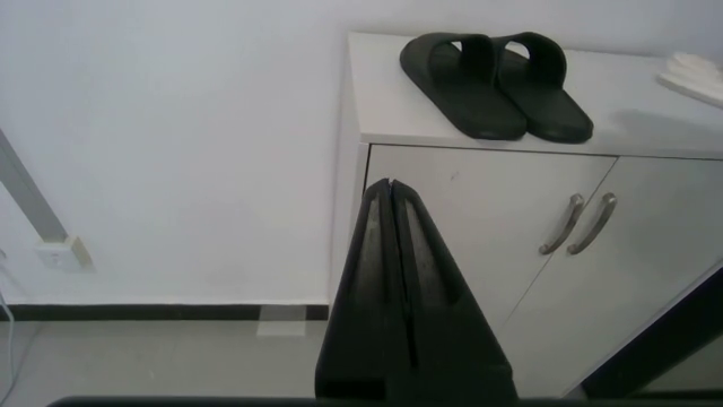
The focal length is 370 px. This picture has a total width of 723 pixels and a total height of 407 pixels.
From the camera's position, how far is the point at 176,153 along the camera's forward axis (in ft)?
1.917

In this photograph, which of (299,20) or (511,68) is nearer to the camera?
(511,68)

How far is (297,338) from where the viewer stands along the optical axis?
0.890 m

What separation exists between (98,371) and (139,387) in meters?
0.106

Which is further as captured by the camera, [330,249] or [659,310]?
[330,249]

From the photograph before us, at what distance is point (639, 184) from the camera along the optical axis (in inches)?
13.83

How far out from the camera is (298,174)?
2.060 feet

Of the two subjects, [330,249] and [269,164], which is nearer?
[269,164]

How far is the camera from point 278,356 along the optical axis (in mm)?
857

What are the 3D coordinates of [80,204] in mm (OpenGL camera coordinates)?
(-488, 8, -636)

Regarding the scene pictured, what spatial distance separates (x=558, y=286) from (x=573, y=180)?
0.615ft

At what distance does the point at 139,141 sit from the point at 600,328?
766 mm

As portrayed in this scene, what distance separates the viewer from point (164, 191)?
2.072 feet

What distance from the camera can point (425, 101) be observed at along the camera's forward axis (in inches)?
13.16

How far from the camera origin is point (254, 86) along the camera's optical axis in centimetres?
52.2

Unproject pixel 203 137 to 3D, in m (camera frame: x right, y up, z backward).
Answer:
(-0.242, 0.111, -0.568)

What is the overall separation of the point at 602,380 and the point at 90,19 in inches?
43.87

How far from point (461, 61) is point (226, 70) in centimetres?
31.8

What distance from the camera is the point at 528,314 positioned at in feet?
1.657

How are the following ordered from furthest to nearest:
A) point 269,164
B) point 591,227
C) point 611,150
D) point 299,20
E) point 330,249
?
point 330,249 > point 269,164 > point 299,20 > point 591,227 > point 611,150

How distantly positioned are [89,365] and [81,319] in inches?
4.51

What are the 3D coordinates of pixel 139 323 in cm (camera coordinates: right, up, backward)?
(-52.0, -27.1, -86.0)

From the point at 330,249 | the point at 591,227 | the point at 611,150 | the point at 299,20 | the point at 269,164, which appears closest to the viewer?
the point at 611,150
